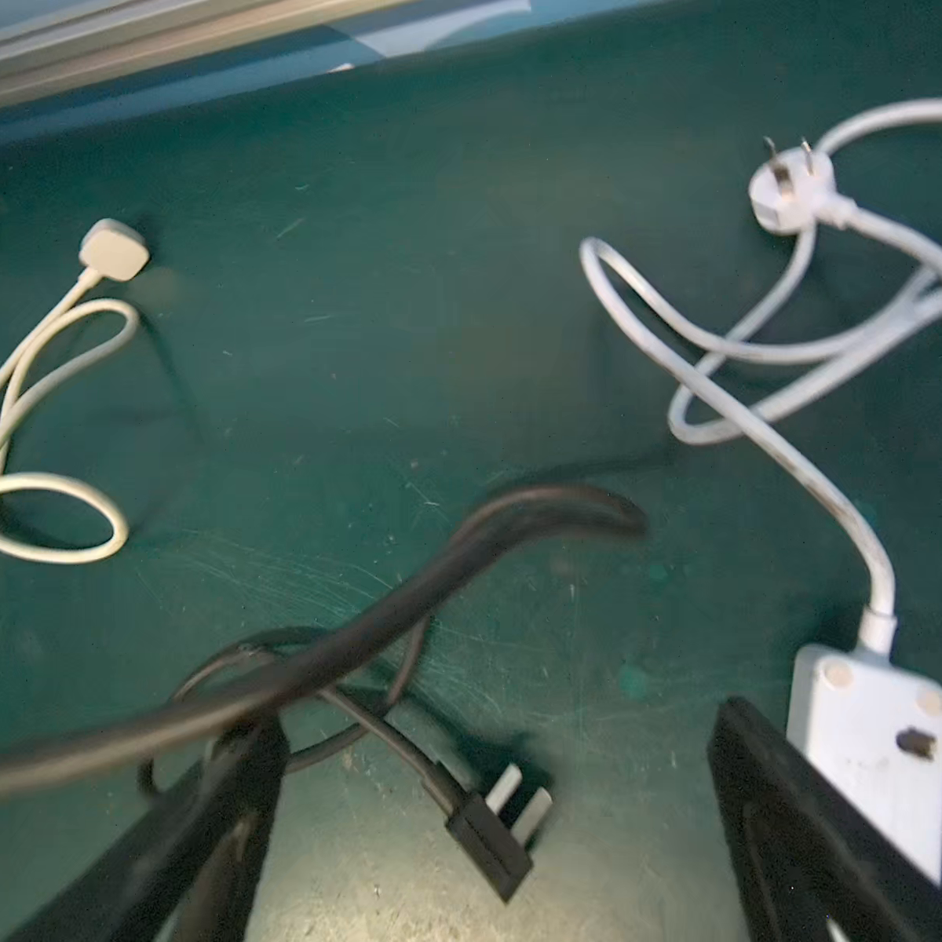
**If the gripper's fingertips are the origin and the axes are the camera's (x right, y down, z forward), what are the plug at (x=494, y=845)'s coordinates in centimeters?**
[0.3, 10.0, 11.7]

